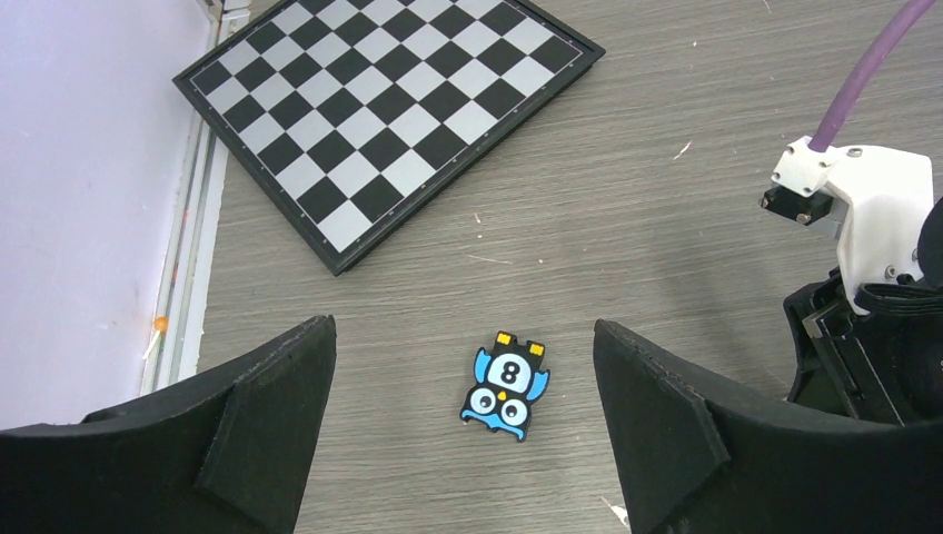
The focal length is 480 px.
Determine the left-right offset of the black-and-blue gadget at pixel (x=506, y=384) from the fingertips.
2.7 cm right

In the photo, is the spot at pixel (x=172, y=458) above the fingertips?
no

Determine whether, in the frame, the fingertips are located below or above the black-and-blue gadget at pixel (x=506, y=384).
above

